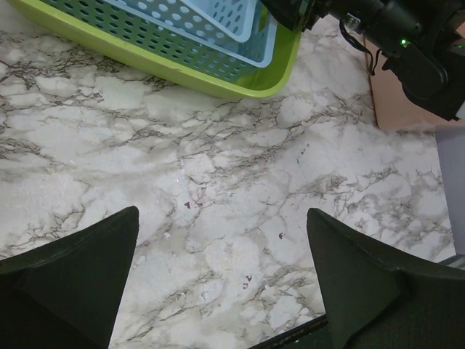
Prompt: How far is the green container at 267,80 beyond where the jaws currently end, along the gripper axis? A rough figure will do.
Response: ~27 cm

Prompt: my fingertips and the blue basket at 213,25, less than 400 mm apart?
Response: Yes

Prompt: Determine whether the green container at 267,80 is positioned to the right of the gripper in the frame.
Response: Yes

